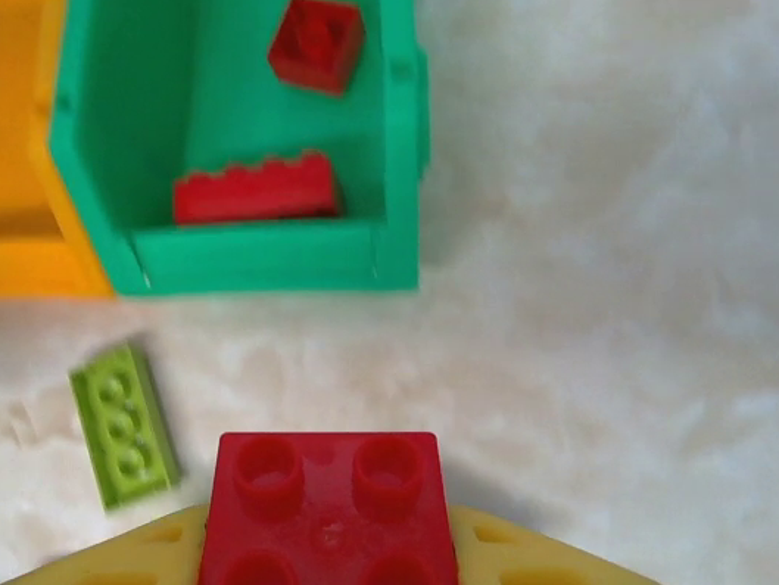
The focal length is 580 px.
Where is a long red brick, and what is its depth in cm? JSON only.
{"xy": [254, 192], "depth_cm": 22.3}
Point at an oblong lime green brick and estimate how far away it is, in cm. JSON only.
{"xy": [122, 422], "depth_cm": 24.7}
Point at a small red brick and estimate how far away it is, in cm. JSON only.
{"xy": [315, 43], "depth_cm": 24.0}
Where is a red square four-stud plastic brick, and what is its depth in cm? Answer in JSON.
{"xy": [326, 544], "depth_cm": 7.6}
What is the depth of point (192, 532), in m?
0.080
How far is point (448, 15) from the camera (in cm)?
25.5
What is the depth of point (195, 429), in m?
0.249
